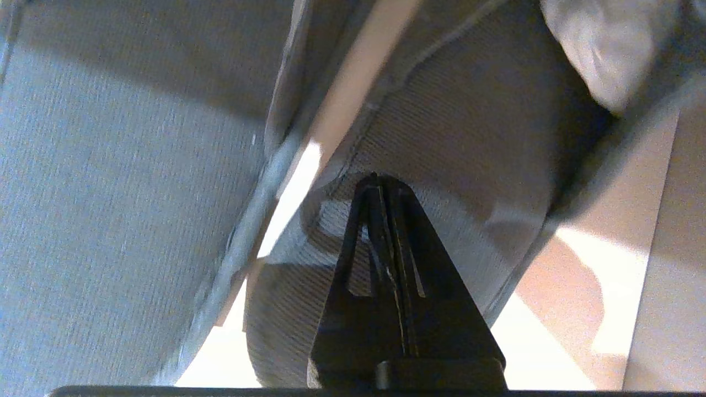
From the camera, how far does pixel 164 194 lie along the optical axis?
0.406 feet

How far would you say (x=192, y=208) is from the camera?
4.91 inches

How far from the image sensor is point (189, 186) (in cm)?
12.4

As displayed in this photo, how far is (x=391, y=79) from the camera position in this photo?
0.407ft

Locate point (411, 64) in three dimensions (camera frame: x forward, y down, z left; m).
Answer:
(0.125, -0.048, -0.020)

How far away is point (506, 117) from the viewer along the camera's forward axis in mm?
132

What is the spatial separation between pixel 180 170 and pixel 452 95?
0.326 feet

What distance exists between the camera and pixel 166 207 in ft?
0.41

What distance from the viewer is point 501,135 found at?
0.432 feet

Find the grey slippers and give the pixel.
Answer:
(442,165)

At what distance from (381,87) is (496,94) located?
0.143 feet

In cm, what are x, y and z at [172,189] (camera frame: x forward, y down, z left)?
(12.4, -0.4, 6.4)

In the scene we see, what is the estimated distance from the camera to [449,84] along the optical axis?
12.6 cm
